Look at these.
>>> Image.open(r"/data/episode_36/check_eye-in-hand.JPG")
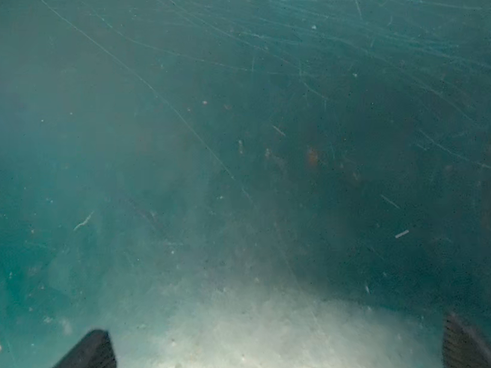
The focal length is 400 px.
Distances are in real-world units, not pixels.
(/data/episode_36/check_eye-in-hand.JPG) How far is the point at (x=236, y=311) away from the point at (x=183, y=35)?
Around 11.9 centimetres.
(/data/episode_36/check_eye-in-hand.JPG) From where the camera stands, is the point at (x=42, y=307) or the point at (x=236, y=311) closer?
The point at (x=236, y=311) is the nearer one.
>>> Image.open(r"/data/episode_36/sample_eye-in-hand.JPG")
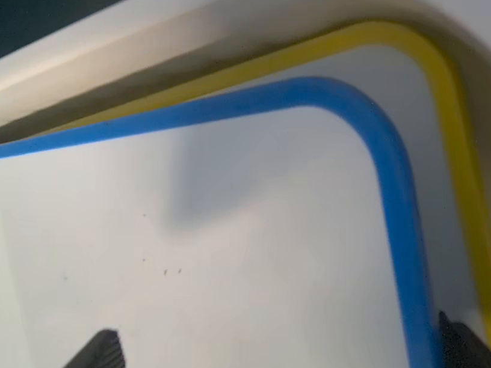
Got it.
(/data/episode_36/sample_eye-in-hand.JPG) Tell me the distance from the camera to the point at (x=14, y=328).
Roughly 18.8 centimetres.
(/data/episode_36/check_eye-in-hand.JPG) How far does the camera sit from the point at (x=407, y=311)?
It's 15.5 centimetres away.
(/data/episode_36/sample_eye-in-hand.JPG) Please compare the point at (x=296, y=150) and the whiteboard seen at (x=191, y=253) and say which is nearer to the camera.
The point at (x=296, y=150) is the nearer one.
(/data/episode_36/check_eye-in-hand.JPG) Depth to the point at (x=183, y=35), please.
The depth is 18.9 centimetres.
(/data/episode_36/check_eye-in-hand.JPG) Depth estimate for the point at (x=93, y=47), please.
It's roughly 20.4 centimetres from the lens.
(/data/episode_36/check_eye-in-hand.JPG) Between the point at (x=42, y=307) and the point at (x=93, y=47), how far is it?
I get 11.9 centimetres.
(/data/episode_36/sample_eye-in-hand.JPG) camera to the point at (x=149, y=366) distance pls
Close to 14.6 centimetres.
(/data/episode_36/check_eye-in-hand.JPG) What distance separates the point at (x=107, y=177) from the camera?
Somewhere near 19.7 centimetres.
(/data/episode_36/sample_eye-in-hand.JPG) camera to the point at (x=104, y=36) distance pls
About 10.9 centimetres.
